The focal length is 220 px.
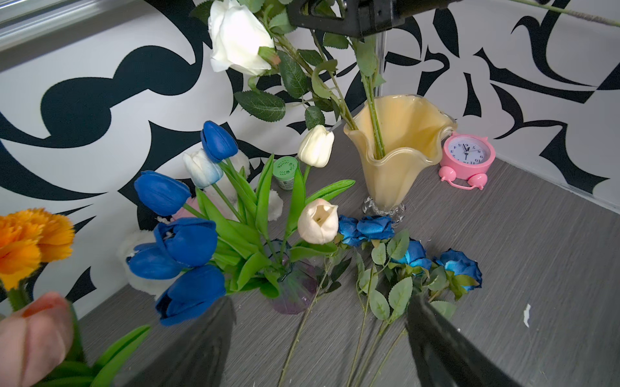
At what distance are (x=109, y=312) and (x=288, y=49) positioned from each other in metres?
0.591

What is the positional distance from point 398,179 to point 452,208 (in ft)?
0.731

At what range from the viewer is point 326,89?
24.7cm

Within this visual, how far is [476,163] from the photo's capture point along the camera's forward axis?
48.6 centimetres

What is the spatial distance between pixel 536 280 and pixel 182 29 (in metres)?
0.709

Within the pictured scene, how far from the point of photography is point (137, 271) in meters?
0.183

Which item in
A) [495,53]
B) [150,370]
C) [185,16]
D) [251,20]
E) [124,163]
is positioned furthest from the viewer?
[495,53]

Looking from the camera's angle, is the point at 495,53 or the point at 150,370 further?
the point at 495,53

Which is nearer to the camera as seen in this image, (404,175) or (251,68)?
(251,68)

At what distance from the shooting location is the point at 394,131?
36.3 centimetres

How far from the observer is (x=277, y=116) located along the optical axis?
0.244 m

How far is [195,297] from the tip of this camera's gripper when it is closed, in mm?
101

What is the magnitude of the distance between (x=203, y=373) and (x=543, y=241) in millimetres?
565

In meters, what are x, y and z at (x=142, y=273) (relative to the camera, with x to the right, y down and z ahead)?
(-0.148, 0.070, 0.184)

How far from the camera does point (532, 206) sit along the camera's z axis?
1.451 feet

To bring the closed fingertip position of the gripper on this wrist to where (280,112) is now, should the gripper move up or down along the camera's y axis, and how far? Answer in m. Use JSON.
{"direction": "up", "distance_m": 0.128}

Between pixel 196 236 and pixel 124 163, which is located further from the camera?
pixel 124 163

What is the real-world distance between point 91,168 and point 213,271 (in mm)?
358

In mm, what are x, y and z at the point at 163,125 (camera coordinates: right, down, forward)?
(-279, -105, 397)

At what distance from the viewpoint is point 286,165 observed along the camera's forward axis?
21.22 inches

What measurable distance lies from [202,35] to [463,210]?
59.4cm

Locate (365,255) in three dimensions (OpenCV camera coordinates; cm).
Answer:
(9.8, 12.6, 42.1)

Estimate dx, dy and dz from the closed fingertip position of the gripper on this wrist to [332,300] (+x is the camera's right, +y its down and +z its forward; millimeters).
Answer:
(31, 145, 303)

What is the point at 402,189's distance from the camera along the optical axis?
355 mm

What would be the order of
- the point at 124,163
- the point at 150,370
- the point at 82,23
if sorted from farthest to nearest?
the point at 124,163, the point at 82,23, the point at 150,370

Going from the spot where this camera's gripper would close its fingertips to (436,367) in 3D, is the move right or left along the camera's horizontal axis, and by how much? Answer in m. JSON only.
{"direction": "right", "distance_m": 0.042}

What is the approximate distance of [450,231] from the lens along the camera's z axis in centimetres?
43.7
